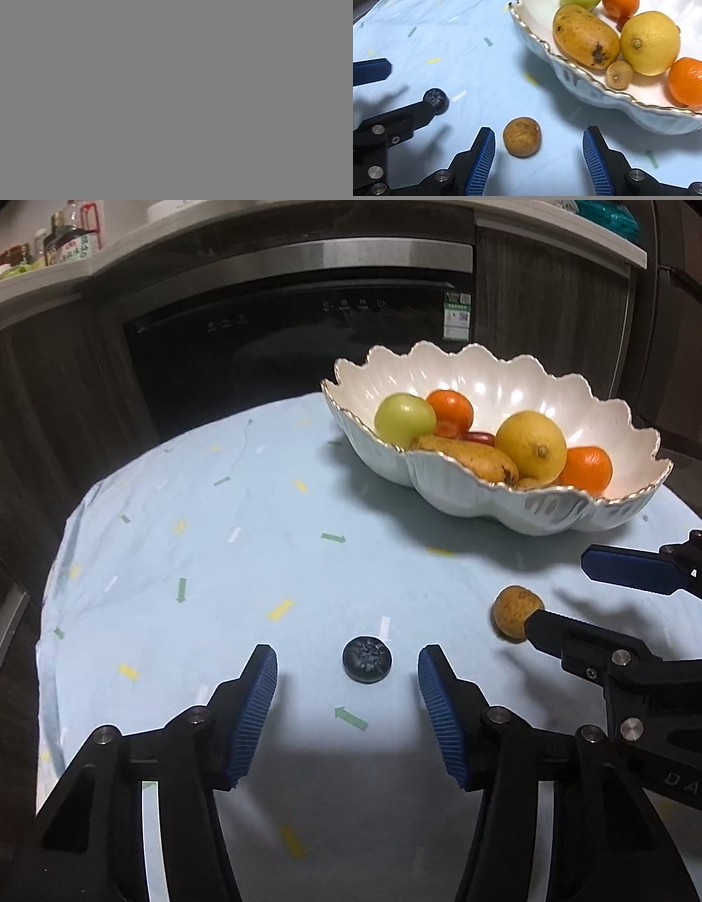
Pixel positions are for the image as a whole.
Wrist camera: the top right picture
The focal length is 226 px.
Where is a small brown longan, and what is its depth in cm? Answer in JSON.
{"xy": [521, 136], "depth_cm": 13.7}
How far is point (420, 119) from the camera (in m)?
0.127
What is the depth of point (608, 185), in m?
0.075
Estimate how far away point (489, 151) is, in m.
0.108
